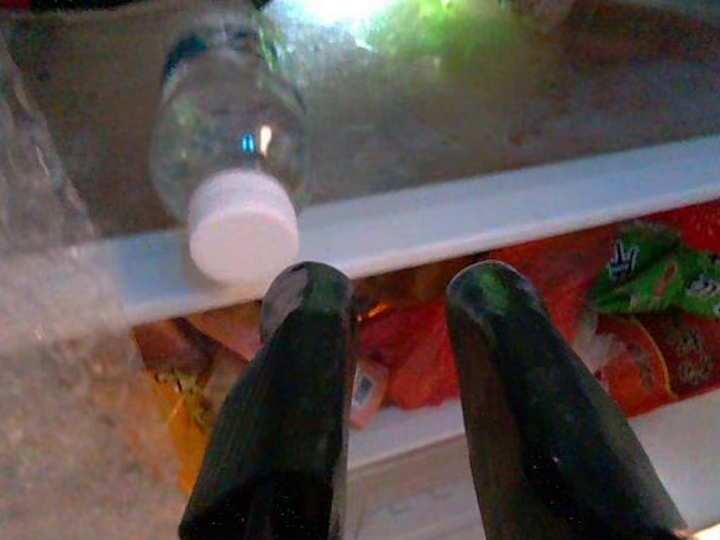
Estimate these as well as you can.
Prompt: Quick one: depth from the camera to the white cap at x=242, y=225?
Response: 15.8 cm

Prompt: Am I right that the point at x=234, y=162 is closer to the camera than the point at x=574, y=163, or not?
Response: yes

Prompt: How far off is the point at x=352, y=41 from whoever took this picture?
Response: 33.3 cm

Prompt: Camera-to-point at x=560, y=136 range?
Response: 28.0 cm

